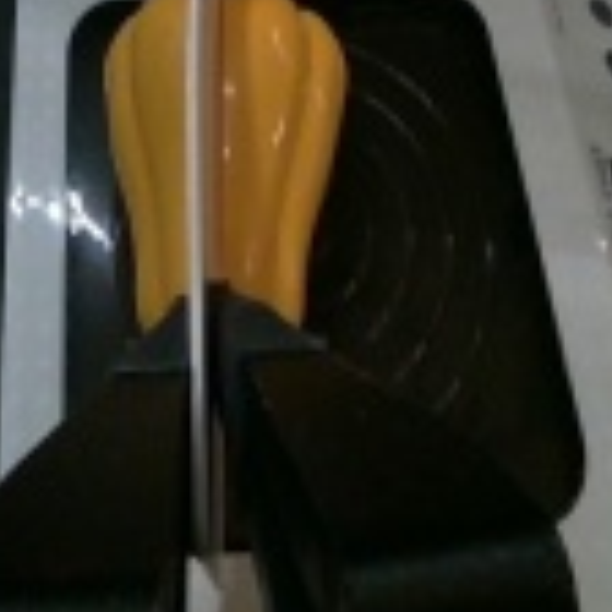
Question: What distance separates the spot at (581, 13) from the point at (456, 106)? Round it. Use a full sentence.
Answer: Taking depth into account, the spot at (581, 13) and the point at (456, 106) are 5 centimetres apart.

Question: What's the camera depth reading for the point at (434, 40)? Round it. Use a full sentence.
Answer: The camera sees the point at (434, 40) at a depth of 25 centimetres.

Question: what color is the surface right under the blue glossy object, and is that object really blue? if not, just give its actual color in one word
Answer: yellow

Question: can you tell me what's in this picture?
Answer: a dark gripper is reaching toward a glossy yellow-orange ribbed object over a black panel with rounded corners and faint circular lines, with a thin pale strip running down the front of the view.

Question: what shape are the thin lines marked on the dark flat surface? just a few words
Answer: curved, concentric arcs

